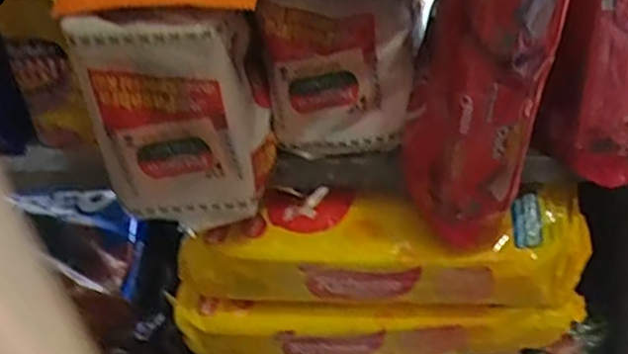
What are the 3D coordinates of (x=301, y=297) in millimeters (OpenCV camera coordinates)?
(-7, 69, 405)

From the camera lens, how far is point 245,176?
0.359 m

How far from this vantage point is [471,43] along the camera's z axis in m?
0.294

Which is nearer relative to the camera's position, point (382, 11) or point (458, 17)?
point (458, 17)

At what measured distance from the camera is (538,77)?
29.7 centimetres

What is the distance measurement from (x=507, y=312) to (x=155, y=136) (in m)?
0.211

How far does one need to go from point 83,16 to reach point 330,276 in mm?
185

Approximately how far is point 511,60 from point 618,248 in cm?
17.4

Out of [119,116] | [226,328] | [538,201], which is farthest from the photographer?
[226,328]

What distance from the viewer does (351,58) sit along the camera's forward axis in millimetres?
367

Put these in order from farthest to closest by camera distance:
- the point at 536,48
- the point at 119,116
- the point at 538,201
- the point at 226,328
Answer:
the point at 226,328 → the point at 538,201 → the point at 119,116 → the point at 536,48

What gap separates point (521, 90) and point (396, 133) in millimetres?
101

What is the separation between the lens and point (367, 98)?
37.7 centimetres

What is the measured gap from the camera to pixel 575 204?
1.252 feet

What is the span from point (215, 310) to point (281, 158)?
0.339ft

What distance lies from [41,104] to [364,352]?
0.798 feet

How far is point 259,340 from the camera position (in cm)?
42.5

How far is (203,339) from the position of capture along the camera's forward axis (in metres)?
0.430

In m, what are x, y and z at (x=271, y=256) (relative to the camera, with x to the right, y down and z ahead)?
(-0.024, 0.044, 0.391)

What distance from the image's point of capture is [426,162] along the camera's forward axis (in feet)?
1.114

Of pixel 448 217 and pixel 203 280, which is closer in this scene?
pixel 448 217

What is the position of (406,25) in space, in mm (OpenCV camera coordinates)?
(48, -78, 364)

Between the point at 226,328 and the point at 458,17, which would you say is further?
the point at 226,328
